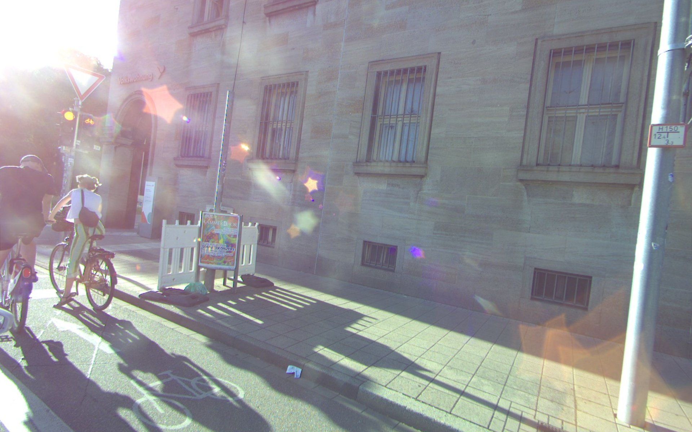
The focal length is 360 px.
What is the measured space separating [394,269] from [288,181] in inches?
139

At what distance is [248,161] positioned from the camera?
377 inches

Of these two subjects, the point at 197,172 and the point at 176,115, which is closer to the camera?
the point at 197,172

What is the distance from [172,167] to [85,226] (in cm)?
750

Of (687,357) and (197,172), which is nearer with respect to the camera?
(687,357)

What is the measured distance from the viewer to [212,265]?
577cm

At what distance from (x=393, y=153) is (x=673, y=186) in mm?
4960

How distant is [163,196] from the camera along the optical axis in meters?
11.7

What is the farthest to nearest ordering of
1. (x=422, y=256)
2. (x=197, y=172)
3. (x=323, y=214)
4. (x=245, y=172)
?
(x=197, y=172) > (x=245, y=172) > (x=323, y=214) > (x=422, y=256)

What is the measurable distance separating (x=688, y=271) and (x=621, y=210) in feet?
3.76

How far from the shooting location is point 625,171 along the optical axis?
5.40 m

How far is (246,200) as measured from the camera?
9.71 meters

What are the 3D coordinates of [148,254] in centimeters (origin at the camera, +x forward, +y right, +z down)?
(913, -511, 71)

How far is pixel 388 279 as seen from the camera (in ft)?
24.3

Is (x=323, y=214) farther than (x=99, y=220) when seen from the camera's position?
Yes

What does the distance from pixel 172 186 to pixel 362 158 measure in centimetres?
700

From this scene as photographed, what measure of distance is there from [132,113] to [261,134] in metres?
7.39

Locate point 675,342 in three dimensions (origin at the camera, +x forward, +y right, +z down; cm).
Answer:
(503, 463, 159)

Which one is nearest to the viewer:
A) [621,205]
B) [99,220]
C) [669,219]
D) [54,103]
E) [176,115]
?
[669,219]

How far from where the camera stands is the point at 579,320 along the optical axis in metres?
5.68

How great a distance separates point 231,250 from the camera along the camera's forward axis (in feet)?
19.0

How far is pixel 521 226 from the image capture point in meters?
6.18

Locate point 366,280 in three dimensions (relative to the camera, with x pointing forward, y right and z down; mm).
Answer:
(7674, 408, 1141)
